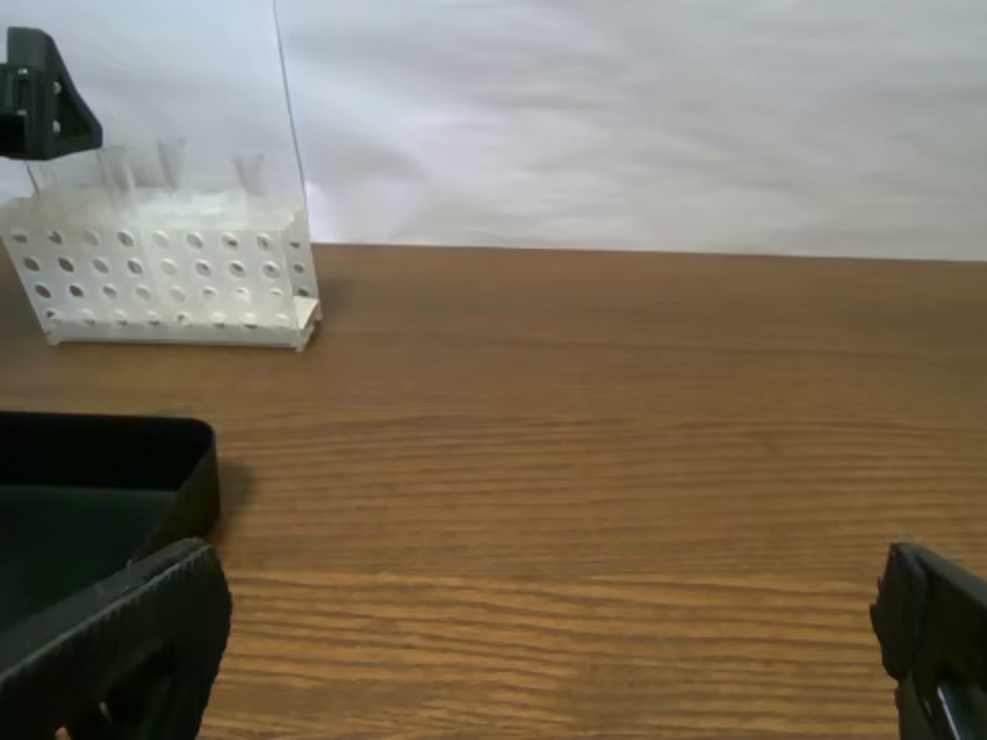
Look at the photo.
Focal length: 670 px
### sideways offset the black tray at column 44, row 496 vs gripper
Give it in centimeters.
Left 26.8 centimeters.

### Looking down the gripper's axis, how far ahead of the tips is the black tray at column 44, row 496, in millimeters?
162 millimeters.

